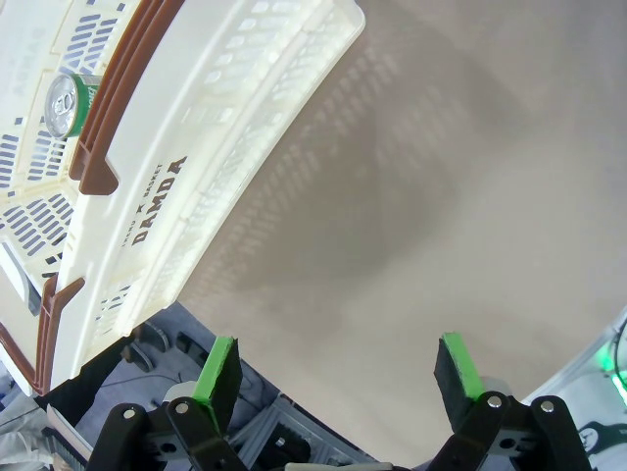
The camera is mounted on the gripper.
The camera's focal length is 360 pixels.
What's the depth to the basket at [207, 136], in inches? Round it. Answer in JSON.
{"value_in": 8}
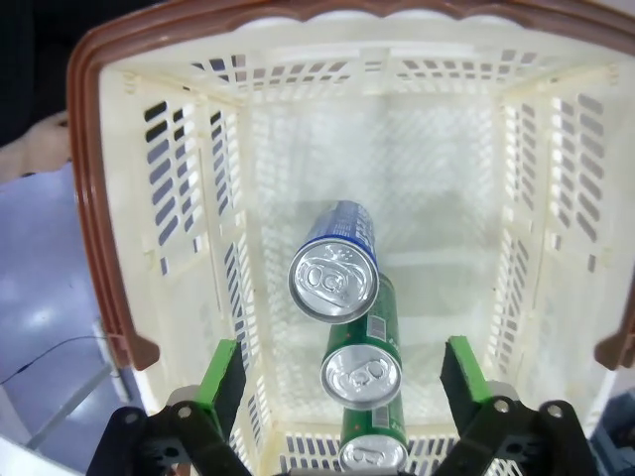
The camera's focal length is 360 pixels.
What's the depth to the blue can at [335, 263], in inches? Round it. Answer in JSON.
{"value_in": 8}
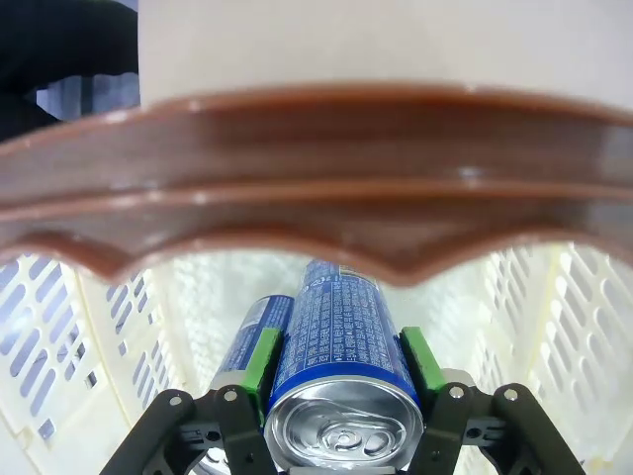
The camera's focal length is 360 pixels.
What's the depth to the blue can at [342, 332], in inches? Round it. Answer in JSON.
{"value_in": 5}
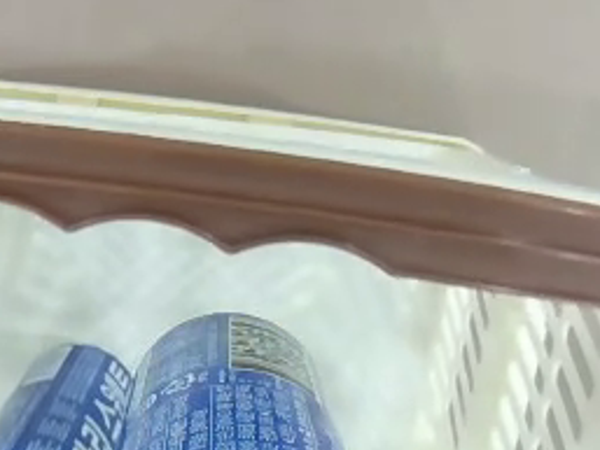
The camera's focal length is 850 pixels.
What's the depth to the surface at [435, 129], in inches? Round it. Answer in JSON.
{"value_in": 13}
